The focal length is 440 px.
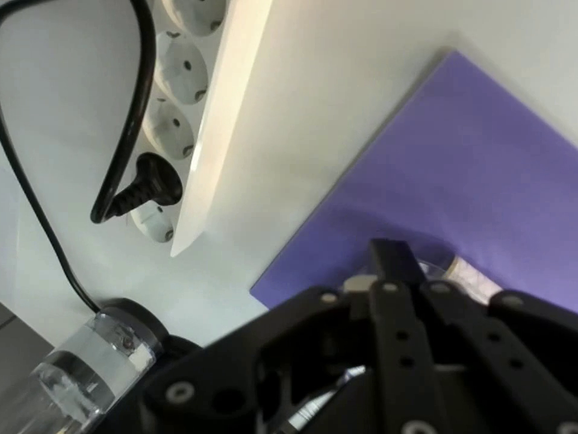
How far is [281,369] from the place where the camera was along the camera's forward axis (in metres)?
0.103

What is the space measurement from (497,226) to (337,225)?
103 millimetres

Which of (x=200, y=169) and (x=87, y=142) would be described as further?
(x=87, y=142)

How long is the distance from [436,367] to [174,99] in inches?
8.70

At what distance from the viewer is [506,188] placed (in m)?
0.238

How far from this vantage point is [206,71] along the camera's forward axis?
25.4 centimetres

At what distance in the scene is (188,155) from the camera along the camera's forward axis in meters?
0.283

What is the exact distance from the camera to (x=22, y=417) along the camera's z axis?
1.340ft

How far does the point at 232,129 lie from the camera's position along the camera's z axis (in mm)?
308

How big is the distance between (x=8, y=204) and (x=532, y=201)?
1.722 feet

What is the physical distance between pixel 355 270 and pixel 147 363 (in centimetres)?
27.9

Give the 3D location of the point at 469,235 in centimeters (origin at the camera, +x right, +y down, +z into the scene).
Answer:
(11.0, 1.2, 26.3)

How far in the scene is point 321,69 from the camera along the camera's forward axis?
0.256m

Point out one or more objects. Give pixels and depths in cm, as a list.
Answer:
- black plug (159, 180): 29.3 cm

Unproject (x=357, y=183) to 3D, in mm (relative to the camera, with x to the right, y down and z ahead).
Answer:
(44, -22, 282)

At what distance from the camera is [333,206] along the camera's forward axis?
30.0 cm

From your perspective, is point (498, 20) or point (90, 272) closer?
point (498, 20)
